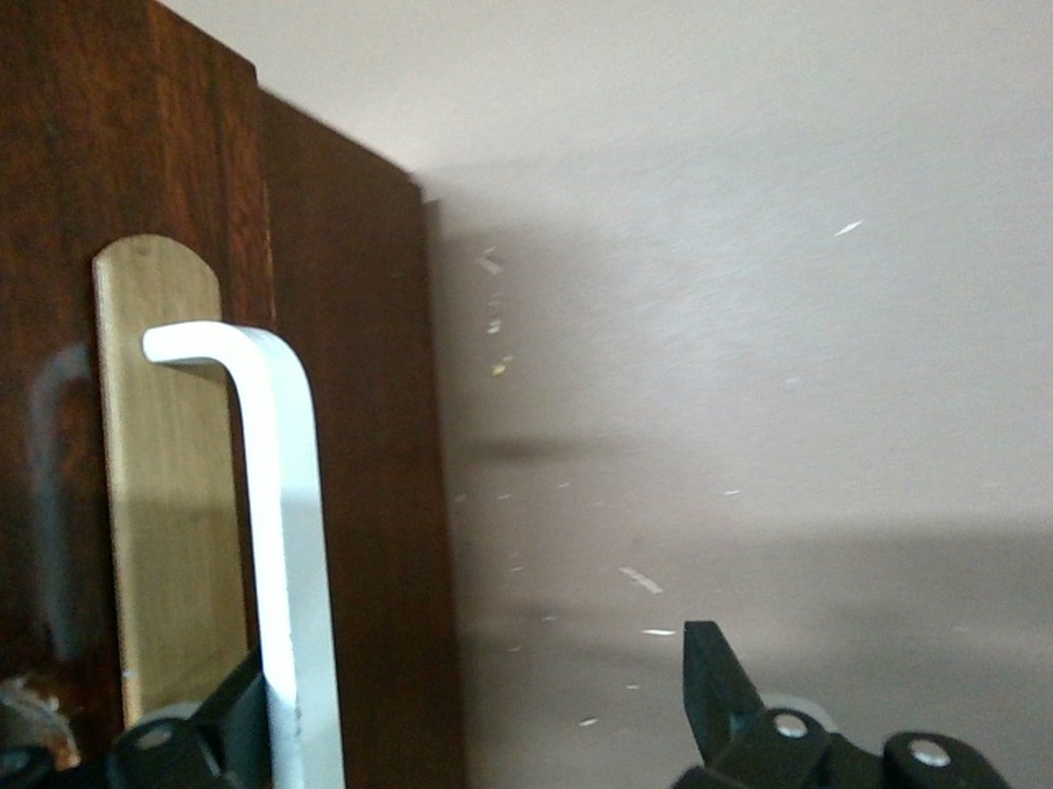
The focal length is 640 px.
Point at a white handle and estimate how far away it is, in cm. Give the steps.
Pixel: (265, 369)
Opposite edges: (212, 322), (341, 752)
Span in the image = √((341 − 212)² + (752 − 322)²) = 449 px
True span ≈ 8.9 cm
Depth = focal length × true span / span in the image = 640 × 8.9 / 449 = 12.7 cm
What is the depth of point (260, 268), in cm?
16.2
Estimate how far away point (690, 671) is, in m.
0.138
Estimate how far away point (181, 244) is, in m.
0.143
